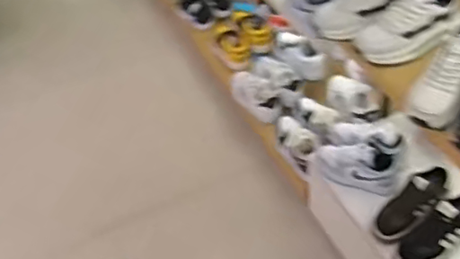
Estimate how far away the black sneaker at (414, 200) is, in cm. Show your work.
Edges: (375, 237), (445, 169)
Physical size across the view ≈ 25.1 cm
Apparent size = √((445 − 375)² + (237 − 169)²) = 98 px
Focal length ≈ 570 px
Depth = focal length × physical size / apparent size = 570 × 25.1 / 98 = 146.0 cm
